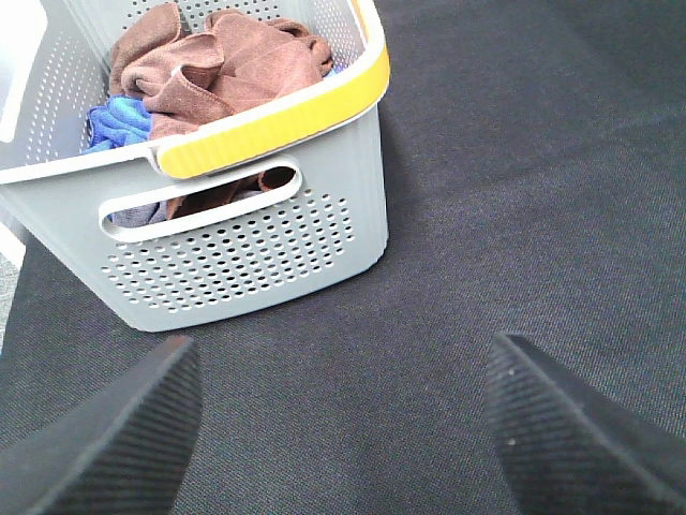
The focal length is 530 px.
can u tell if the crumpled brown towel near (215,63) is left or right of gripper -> Left
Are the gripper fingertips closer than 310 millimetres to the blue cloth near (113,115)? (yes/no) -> No
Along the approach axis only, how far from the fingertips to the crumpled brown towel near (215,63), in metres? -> 0.401 metres
